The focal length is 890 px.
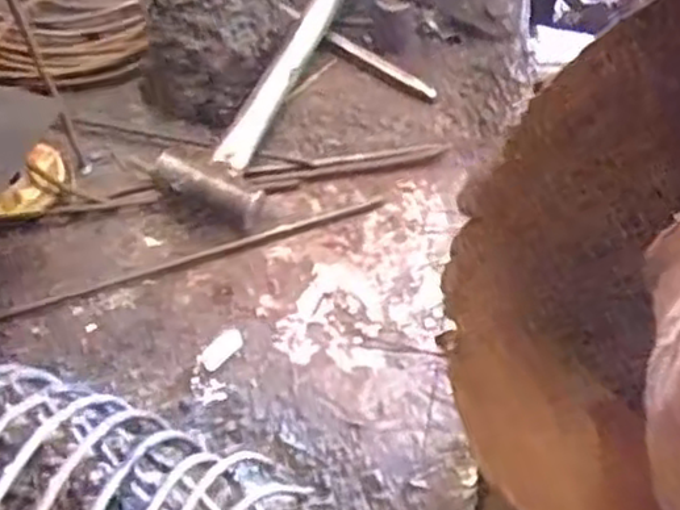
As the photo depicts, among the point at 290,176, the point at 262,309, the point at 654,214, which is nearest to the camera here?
the point at 654,214

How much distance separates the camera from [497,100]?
622mm

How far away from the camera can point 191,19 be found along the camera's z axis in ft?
1.91

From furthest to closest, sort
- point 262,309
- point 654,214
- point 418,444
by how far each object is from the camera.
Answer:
1. point 262,309
2. point 418,444
3. point 654,214

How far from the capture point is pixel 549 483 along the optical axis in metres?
0.23

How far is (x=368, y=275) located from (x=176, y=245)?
0.13m

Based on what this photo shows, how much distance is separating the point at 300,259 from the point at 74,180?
6.64 inches

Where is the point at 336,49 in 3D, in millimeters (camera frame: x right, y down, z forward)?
(-3, -157, 669)

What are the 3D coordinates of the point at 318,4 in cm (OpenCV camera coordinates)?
(-1.5, -18.6, 65.0)

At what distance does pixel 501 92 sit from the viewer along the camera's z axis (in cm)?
62.5

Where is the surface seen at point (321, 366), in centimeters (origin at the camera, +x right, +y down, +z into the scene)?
(-1.1, 6.4, 53.1)

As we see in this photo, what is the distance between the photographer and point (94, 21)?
0.69 m

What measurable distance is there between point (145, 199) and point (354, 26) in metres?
0.22

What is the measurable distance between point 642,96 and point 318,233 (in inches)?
13.17

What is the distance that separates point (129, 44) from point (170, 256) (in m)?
0.20

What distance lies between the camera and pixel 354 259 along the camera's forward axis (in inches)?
22.75

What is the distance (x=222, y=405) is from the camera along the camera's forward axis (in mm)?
517

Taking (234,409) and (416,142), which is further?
(416,142)

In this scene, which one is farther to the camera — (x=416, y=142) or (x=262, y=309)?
(x=416, y=142)

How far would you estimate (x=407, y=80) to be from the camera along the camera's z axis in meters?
0.66

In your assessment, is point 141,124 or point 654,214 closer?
point 654,214

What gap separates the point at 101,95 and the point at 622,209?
46.3 centimetres

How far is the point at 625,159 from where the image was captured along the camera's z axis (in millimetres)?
283
